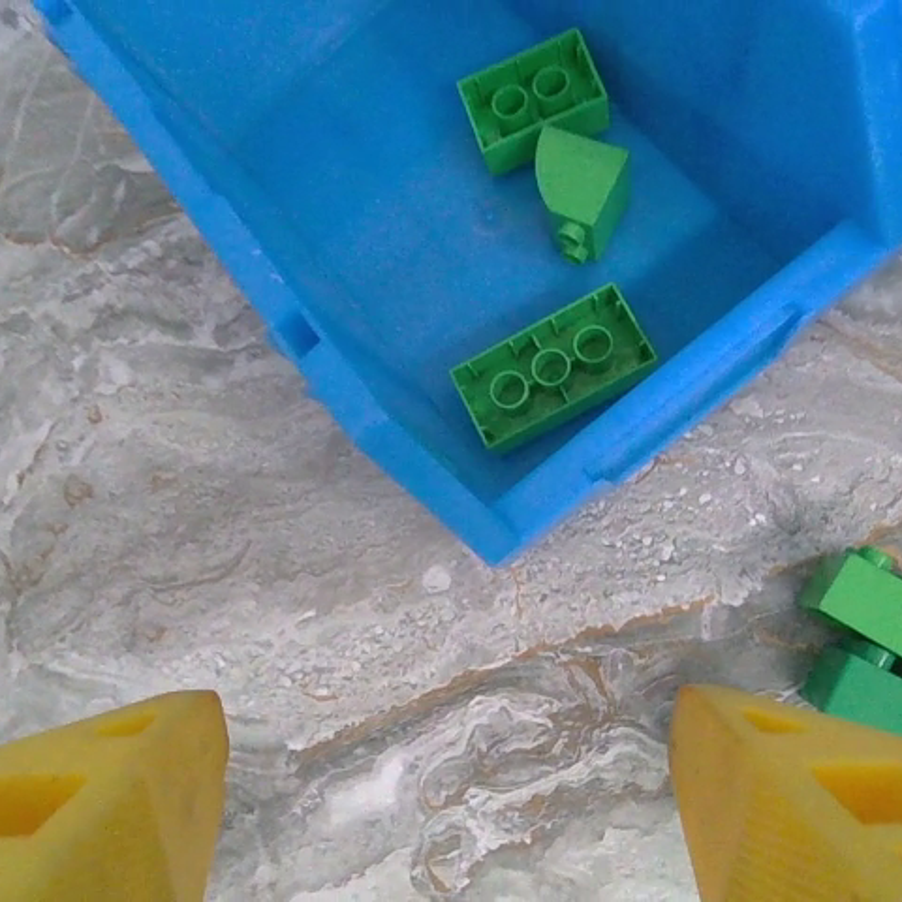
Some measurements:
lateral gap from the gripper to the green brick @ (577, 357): right by 45 mm
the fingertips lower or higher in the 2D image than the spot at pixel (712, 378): lower
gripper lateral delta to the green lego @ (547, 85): right by 38 mm
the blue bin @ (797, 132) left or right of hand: right
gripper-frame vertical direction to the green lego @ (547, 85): up
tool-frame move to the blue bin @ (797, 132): right by 94 mm; up by 65 mm; forward by 145 mm
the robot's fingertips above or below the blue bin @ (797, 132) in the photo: below
